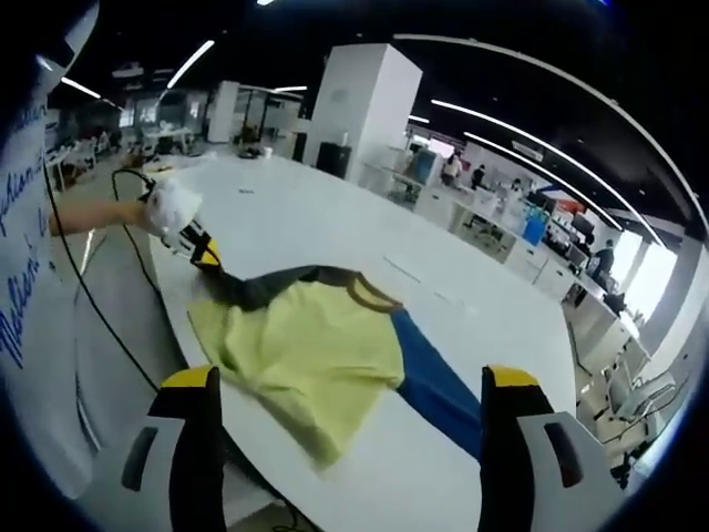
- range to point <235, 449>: 7.6 inches
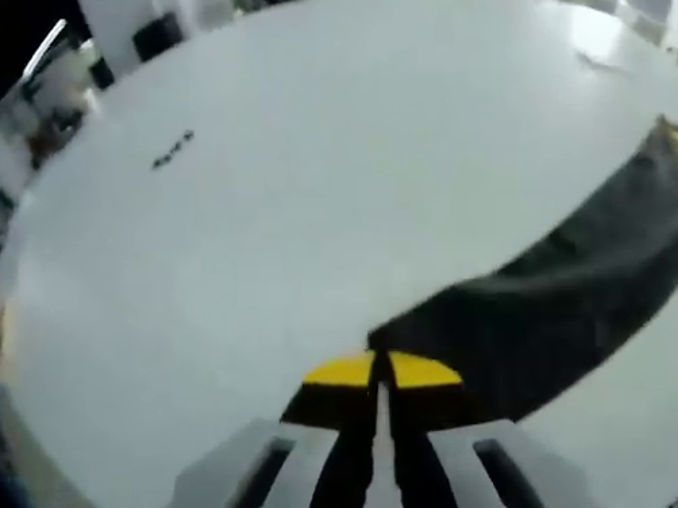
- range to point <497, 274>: 6.1 inches
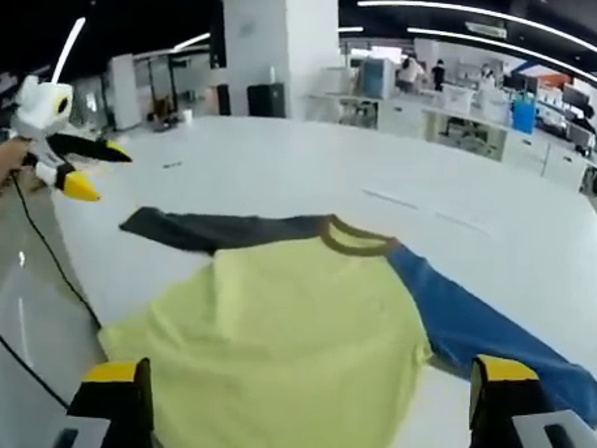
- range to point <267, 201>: 23.5 inches
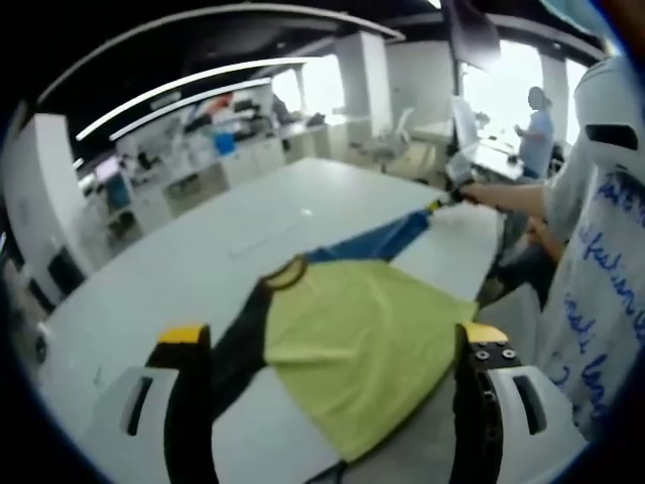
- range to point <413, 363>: 11.8 inches
